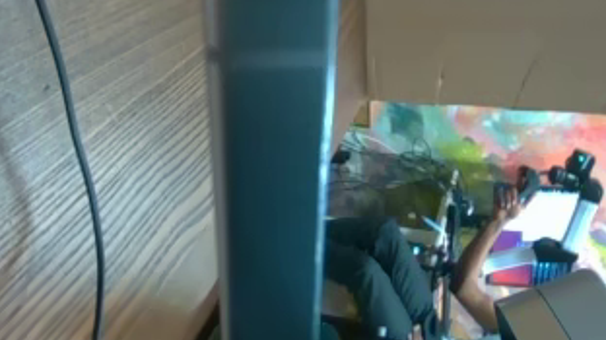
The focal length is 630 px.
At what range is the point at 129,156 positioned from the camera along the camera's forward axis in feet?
1.300

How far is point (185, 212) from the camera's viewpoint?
477mm

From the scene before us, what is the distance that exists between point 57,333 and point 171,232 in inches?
4.92

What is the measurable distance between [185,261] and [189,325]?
5.7 cm

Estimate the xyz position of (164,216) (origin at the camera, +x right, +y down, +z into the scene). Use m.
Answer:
(-0.099, 0.033, 0.447)

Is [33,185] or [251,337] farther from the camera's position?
[33,185]

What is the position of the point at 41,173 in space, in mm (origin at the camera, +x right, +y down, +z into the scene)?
(-137, 2, 324)

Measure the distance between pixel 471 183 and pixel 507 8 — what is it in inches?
63.94

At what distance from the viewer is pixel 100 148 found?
367mm

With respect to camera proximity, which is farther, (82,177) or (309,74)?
(82,177)

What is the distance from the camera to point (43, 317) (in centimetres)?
34.1

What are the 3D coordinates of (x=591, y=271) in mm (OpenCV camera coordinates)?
(62, 22, 140)

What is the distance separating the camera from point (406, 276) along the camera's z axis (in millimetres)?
1888

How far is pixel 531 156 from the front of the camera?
7.740 feet

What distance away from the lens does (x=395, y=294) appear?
70.98 inches

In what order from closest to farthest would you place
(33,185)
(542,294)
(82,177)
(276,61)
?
(276,61) < (542,294) < (33,185) < (82,177)

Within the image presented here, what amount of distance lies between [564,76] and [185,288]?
61.7 cm

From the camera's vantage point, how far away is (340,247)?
1750mm

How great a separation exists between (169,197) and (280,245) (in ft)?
1.336

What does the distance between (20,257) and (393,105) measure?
2184 millimetres

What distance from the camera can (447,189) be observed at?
2.343 meters

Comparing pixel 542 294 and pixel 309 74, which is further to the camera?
pixel 542 294

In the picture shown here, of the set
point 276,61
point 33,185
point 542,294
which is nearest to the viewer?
point 276,61
